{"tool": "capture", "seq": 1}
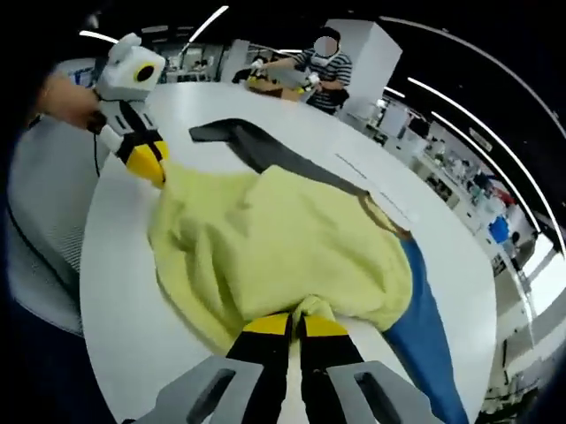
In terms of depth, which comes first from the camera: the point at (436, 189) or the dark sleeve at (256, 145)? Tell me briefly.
It looks like the dark sleeve at (256, 145) is nearer.
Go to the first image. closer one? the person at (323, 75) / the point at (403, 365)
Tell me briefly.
The point at (403, 365) is nearer.
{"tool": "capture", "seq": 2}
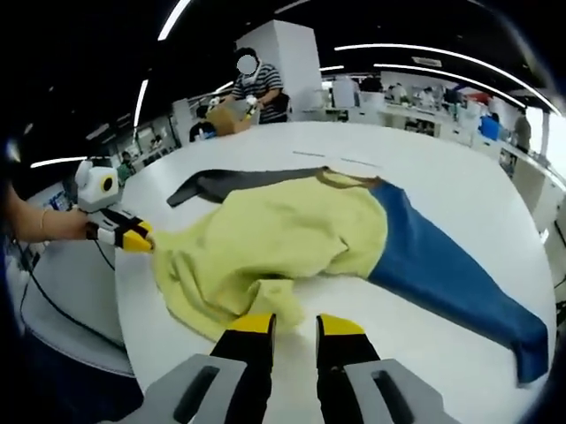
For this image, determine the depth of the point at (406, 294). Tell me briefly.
It's about 0.150 metres away.
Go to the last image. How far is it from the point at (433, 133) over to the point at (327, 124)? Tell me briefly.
Roughly 3.908 metres.
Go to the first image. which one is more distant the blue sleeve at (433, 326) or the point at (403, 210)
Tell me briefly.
The point at (403, 210) is farther.
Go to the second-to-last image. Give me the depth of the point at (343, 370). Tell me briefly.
I'd say 0.053 metres.
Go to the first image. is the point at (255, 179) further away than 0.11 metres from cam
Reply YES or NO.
YES
